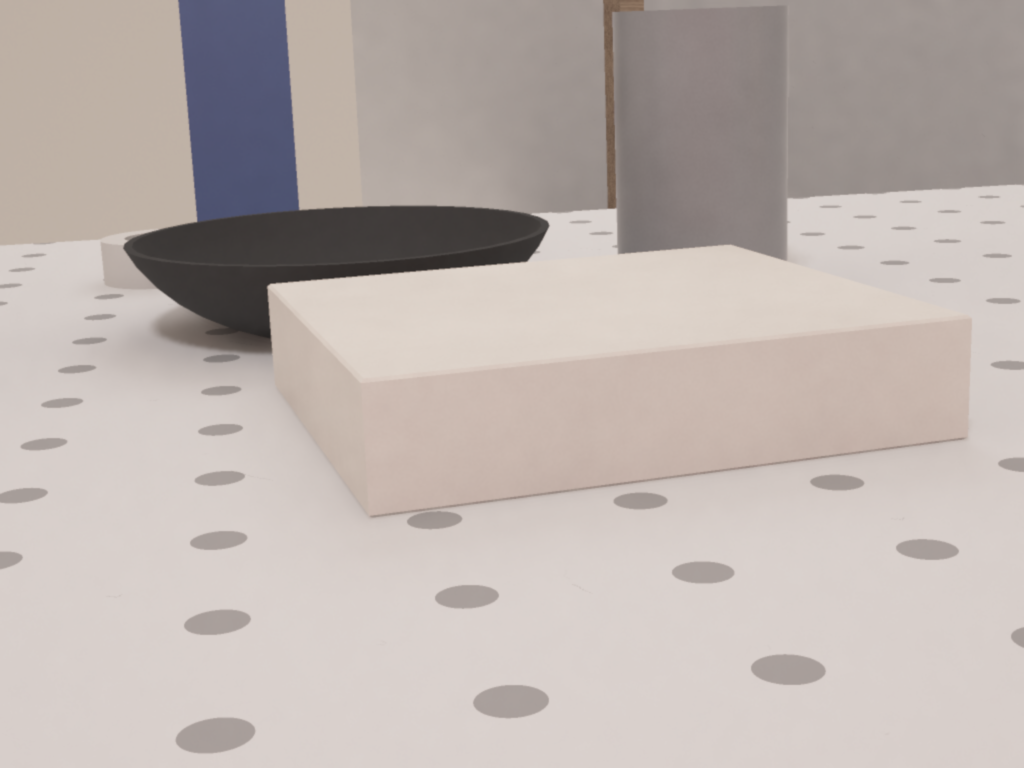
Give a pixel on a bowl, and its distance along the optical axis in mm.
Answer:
(320, 244), 613 mm

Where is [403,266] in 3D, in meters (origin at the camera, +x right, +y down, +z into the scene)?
(-0.035, -0.037, 0.482)

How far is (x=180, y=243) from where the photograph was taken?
578 mm

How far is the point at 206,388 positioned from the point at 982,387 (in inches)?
9.03

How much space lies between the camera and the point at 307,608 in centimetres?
28.4

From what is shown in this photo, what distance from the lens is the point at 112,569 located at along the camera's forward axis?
309 millimetres

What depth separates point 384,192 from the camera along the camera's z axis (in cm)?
588.2

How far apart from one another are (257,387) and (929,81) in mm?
3696

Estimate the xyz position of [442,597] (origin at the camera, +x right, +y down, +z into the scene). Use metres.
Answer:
(-0.013, 0.041, 0.287)

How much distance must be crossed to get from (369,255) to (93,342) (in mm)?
123

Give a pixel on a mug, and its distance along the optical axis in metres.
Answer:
(701, 128), 0.541 metres

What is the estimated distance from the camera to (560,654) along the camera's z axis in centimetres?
26.0

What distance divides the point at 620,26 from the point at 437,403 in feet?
0.868

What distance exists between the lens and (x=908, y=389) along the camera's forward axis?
36.9cm

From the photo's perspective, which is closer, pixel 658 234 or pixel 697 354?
pixel 697 354

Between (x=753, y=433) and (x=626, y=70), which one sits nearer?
(x=753, y=433)

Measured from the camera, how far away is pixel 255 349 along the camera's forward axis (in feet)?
1.691

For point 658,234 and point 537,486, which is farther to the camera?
point 658,234

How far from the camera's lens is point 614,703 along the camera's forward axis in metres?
0.240
